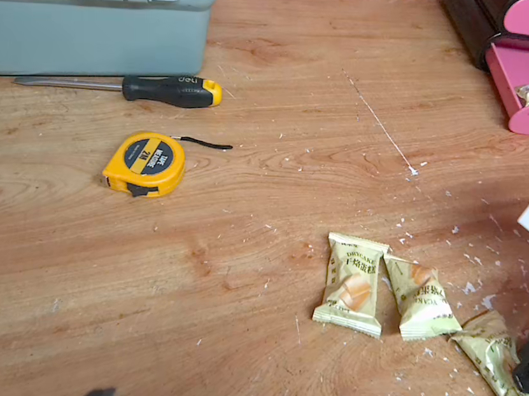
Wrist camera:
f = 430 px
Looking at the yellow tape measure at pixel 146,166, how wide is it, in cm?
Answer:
6.1 cm
